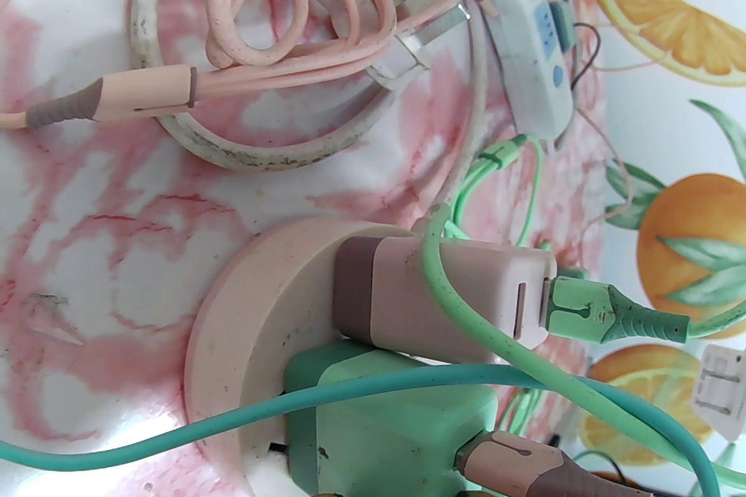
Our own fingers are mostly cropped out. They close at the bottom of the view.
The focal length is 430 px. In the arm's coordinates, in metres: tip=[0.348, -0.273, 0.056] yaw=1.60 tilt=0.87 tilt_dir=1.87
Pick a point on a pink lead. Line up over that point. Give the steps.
Pink lead: pixel (540, 473)
Where the gripper would land: (372, 496)
Error right in the image ≈ 0.009 m
Error up in the image ≈ 0.018 m
Image right, in the arm's axes = (cos(yaw), sin(yaw)) = (cos(1.60), sin(1.60)) = (-0.029, 1.000)
Image up, in the arm's axes = (-sin(yaw), cos(yaw)) = (-1.000, -0.029)
Move = error right · image right + error up · image up = 0.009 · (-0.029, 1.000) + 0.018 · (-1.000, -0.029) = (-0.018, 0.008) m
Target = tip + move = (0.348, -0.273) + (-0.018, 0.008) = (0.330, -0.265) m
Length of the move = √((-0.018)² + 0.008²) = 0.01970 m
Lined up to begin with (within 0.02 m)? 0.01970 < 0.02, so yes
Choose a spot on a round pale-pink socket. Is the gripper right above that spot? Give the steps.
Round pale-pink socket: pixel (254, 302)
Where the gripper would land: (372, 496)
Error right in the image ≈ -0.003 m
Error up in the image ≈ 0.041 m
Image right, in the arm's axes = (cos(yaw), sin(yaw)) = (cos(1.60), sin(1.60)) = (-0.029, 1.000)
Image up, in the arm's axes = (-sin(yaw), cos(yaw)) = (-1.000, -0.029)
Move = error right · image right + error up · image up = -0.003 · (-0.029, 1.000) + 0.041 · (-1.000, -0.029) = (-0.041, -0.004) m
Target = tip + move = (0.348, -0.273) + (-0.041, -0.004) = (0.307, -0.277) m
Length of the move = √((-0.041)² + (-0.004)²) = 0.041 m
Lined up (within 0.02 m)? 0.041 ≥ 0.02, so no
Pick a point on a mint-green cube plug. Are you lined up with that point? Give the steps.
Mint-green cube plug: pixel (388, 436)
Where the gripper would land: (372, 496)
Error right in the image ≈ -0.002 m
Error up in the image ≈ 0.022 m
Image right, in the arm's axes = (cos(yaw), sin(yaw)) = (cos(1.60), sin(1.60)) = (-0.029, 1.000)
Image up, in the arm's axes = (-sin(yaw), cos(yaw)) = (-1.000, -0.029)
Move = error right · image right + error up · image up = -0.002 · (-0.029, 1.000) + 0.022 · (-1.000, -0.029) = (-0.022, -0.003) m
Target = tip + move = (0.348, -0.273) + (-0.022, -0.003) = (0.326, -0.276) m
Length of the move = √((-0.022)² + (-0.003)²) = 0.022 m
Lined up (within 0.02 m)? 0.022 ≥ 0.02, so no
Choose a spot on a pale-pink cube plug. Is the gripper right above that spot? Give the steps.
Pale-pink cube plug: pixel (403, 298)
Where the gripper would land: (372, 496)
Error right in the image ≈ 0.019 m
Error up in the image ≈ 0.042 m
Image right, in the arm's axes = (cos(yaw), sin(yaw)) = (cos(1.60), sin(1.60)) = (-0.029, 1.000)
Image up, in the arm's axes = (-sin(yaw), cos(yaw)) = (-1.000, -0.029)
Move = error right · image right + error up · image up = 0.019 · (-0.029, 1.000) + 0.042 · (-1.000, -0.029) = (-0.043, 0.018) m
Target = tip + move = (0.348, -0.273) + (-0.043, 0.018) = (0.305, -0.255) m
Length of the move = √((-0.043)² + 0.018²) = 0.047 m
Lined up (within 0.02 m)? 0.047 ≥ 0.02, so no
